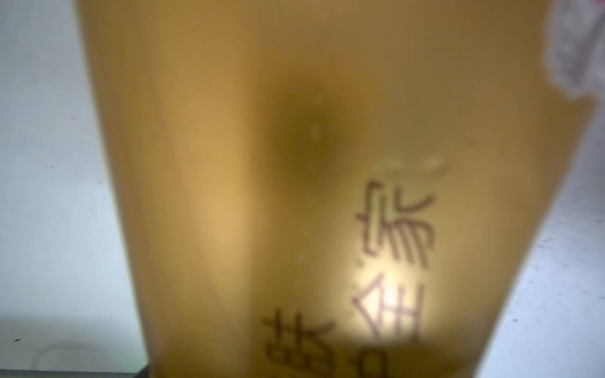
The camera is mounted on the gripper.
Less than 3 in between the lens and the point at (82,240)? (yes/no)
No.
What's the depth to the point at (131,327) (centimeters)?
It's roughly 17.9 cm from the lens.
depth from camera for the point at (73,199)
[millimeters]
I'd estimate 149 mm.
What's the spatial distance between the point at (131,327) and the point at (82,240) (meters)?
~0.080 m
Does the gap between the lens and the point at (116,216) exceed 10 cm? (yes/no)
Yes.
